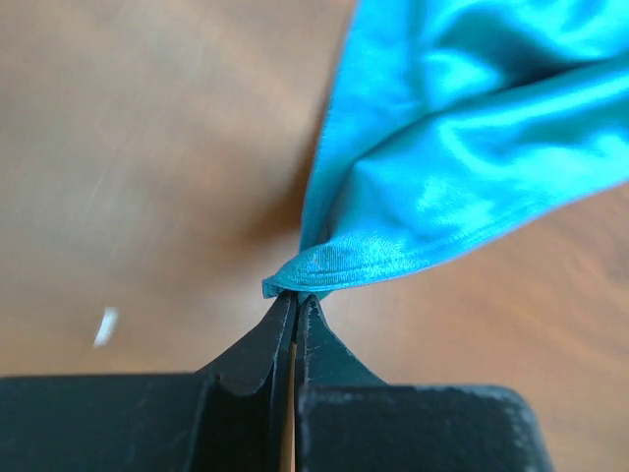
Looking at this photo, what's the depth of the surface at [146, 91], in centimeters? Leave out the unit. 15.6
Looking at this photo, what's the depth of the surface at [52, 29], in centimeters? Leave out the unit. 14.2
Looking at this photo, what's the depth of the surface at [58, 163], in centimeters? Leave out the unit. 15.3
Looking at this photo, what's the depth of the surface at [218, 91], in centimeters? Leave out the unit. 16.3
